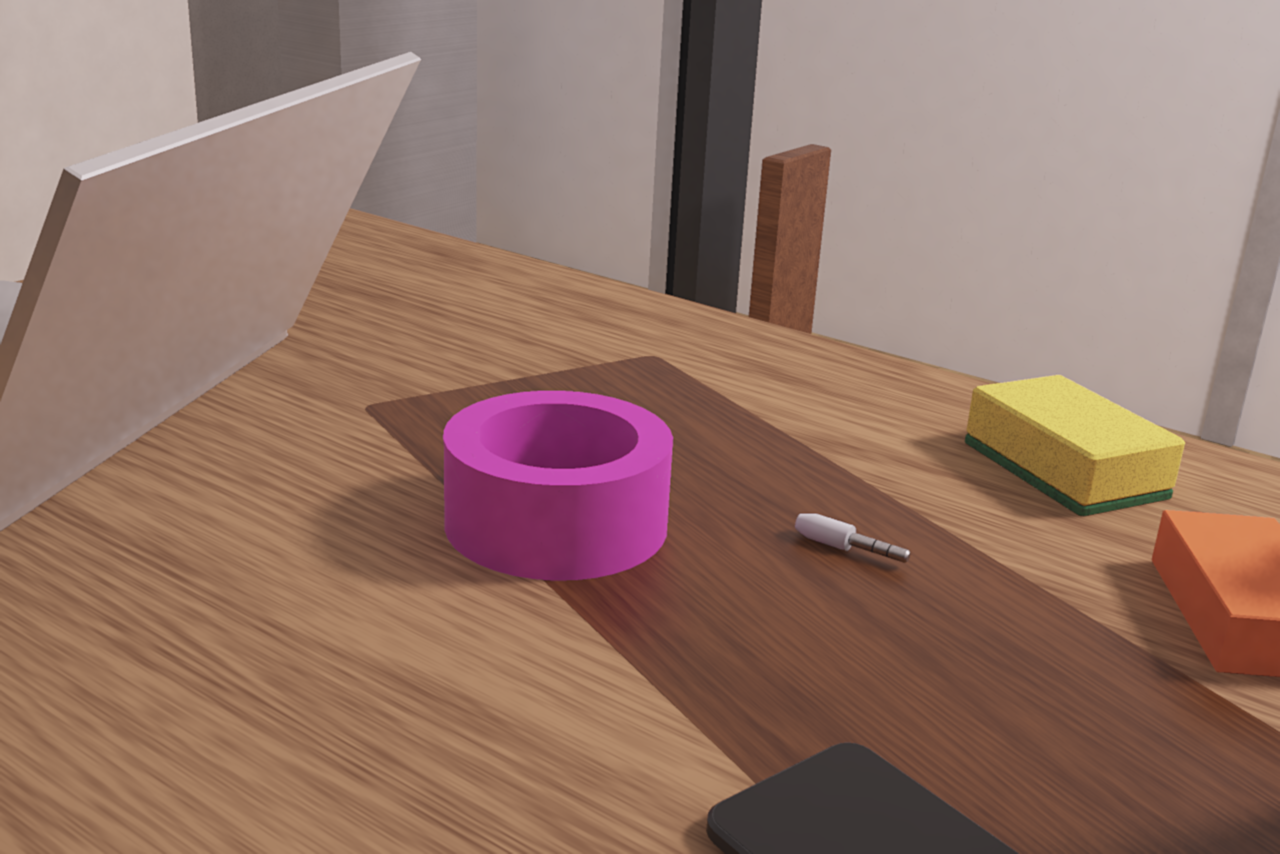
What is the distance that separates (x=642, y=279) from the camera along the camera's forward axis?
3914 millimetres

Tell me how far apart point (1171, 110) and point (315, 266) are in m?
2.56

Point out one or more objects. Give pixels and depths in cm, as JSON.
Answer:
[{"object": "plug", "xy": [845, 537], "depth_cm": 64.0}]

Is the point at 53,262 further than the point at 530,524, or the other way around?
the point at 530,524

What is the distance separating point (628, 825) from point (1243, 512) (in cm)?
41.6

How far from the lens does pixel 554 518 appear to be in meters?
0.59

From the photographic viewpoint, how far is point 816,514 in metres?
0.65

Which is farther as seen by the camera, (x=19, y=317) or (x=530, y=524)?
(x=530, y=524)

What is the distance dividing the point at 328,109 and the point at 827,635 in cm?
36.7

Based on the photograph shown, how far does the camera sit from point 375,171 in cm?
345.9

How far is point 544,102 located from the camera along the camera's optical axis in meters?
3.93

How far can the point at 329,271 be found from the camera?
100.5 cm

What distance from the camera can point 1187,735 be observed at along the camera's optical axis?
1.717 feet

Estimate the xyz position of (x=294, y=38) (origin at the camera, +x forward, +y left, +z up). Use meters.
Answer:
(3.339, 0.858, 0.965)

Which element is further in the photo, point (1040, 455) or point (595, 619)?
point (1040, 455)

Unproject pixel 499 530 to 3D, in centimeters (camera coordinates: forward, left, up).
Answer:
(60.3, 6.3, -4.6)

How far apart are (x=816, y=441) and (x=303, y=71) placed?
289.9 centimetres

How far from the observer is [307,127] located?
67.8cm
